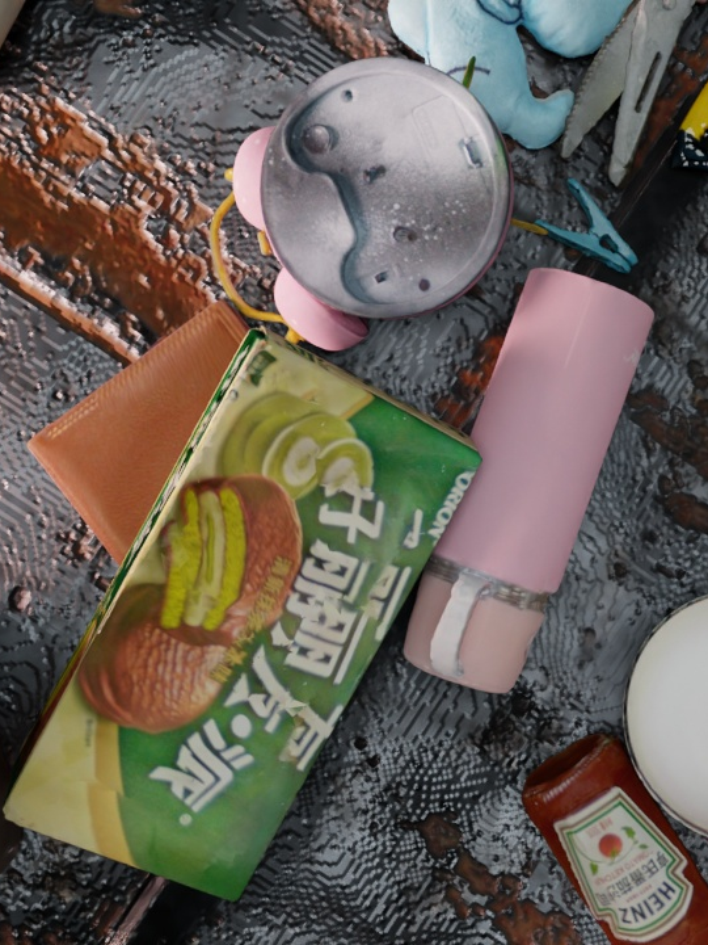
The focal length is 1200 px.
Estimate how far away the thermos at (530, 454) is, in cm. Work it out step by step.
Edges: (600, 280), (456, 684)
Real span across the line of sight ≈ 20.3 cm
Span in the image = √((600 − 456)² + (684 − 280)²) = 429 px
Depth = focal length × real span / span in the image = 1200 × 20.3 / 429 = 56.8 cm
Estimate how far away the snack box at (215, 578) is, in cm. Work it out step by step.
Edges: (370, 386), (110, 859)
Real span across the line of sight ≈ 24.7 cm
Span in the image = √((370 − 110)² + (859 − 386)²) = 540 px
Depth = focal length × real span / span in the image = 1200 × 24.7 / 540 = 54.9 cm
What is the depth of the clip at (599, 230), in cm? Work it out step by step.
Edges: (568, 178), (628, 273)
Real span across the line of sight ≈ 5.7 cm
Span in the image = √((628 − 568)² + (273 − 178)²) = 112 px
Depth = focal length × real span / span in the image = 1200 × 5.7 / 112 = 61.1 cm
